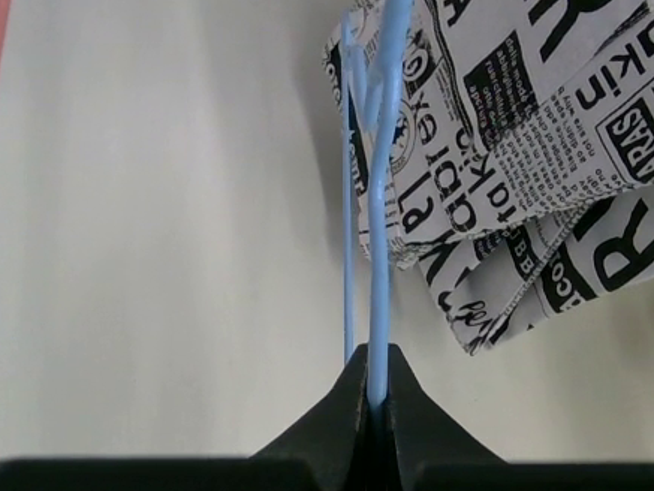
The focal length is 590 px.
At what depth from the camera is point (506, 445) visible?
0.443m

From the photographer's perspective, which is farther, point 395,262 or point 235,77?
point 235,77

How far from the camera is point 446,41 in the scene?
1.042 ft

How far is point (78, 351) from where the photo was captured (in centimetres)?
36.9

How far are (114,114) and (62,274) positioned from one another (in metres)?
0.122

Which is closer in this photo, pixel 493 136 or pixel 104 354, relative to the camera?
pixel 493 136

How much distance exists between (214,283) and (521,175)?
0.230m

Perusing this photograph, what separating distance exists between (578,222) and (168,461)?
0.978 feet

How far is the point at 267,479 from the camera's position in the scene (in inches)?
1.33

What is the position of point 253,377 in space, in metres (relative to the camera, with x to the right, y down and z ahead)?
(-0.050, 0.091, 0.400)

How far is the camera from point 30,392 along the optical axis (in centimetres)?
35.2

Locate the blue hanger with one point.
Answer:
[382, 223]

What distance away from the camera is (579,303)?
304 mm

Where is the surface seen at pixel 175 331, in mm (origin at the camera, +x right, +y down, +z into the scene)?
(-99, 57, 393)

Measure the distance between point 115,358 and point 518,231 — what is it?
10.21 inches

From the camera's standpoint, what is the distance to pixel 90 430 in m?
0.356

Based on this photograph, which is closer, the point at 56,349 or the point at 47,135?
the point at 56,349

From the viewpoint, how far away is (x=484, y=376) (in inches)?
18.01
